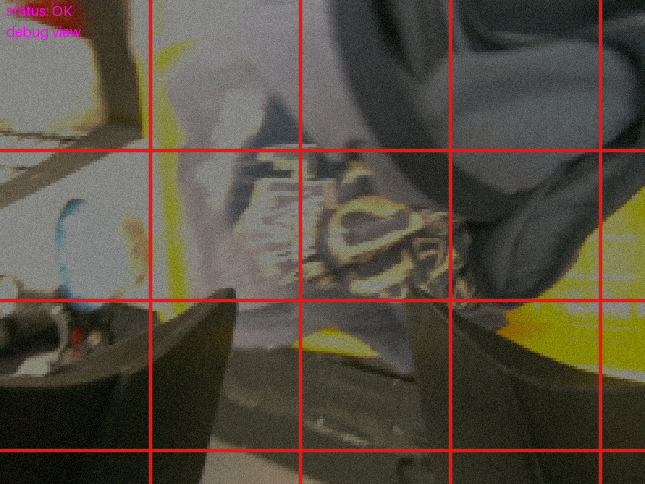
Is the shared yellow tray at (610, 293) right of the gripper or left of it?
Right
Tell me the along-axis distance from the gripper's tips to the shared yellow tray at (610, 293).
Around 2.1 inches
